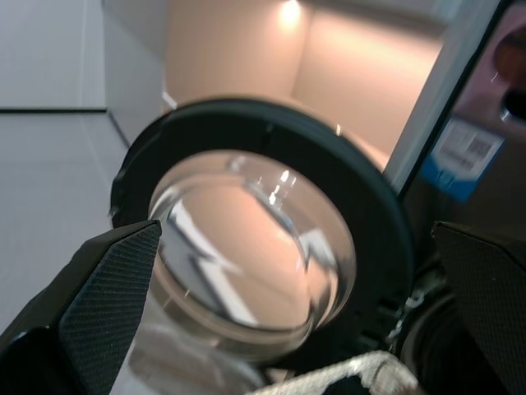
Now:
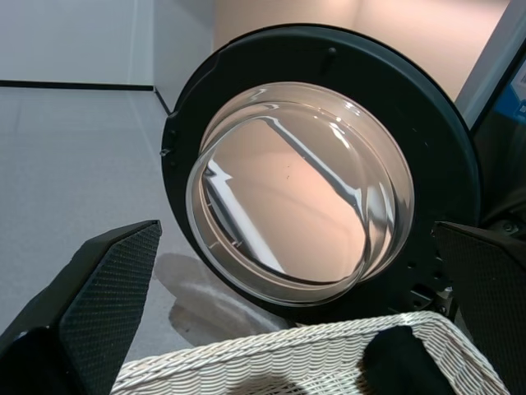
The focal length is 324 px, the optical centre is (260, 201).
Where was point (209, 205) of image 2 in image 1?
[165, 262]
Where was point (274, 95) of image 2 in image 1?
[219, 161]
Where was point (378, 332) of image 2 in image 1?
[328, 385]
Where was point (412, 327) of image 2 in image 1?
[360, 373]
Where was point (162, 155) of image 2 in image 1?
[112, 213]
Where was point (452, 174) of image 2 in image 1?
[386, 236]
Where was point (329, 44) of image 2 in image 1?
[265, 123]
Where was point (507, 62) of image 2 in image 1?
[428, 133]
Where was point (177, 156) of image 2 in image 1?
[127, 213]
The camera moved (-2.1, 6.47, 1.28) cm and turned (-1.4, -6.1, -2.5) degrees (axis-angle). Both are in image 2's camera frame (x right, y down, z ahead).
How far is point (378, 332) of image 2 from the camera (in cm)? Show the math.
In image 1: (328, 385)
Lens distortion: small
With the camera's turn undone = (328, 385) rotated by (1.4, 6.1, 2.5) degrees = (356, 383)
Shift in y = 383 - 332 = 51 px
Pixels from centre = 383 - 201 = 182 px
Depth = (focal length * move down - pixels from centre * move ahead) / shift = (324 * 6.47 - 182 * 1.28) / 51 = (2096.28 - 232.96) / 51 = 1863.32 / 51 = 36.5 cm
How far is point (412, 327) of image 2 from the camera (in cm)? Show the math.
In image 1: (360, 373)
Lens distortion: small
With the camera's turn undone = (360, 373) rotated by (1.4, 6.1, 2.5) degrees = (390, 374)
Shift in y = 374 - 327 = 47 px
Pixels from centre = 374 - 201 = 173 px
Depth = (focal length * move down - pixels from centre * move ahead) / shift = (324 * 6.47 - 173 * 1.28) / 47 = (2096.28 - 221.44) / 47 = 1874.84 / 47 = 39.9 cm
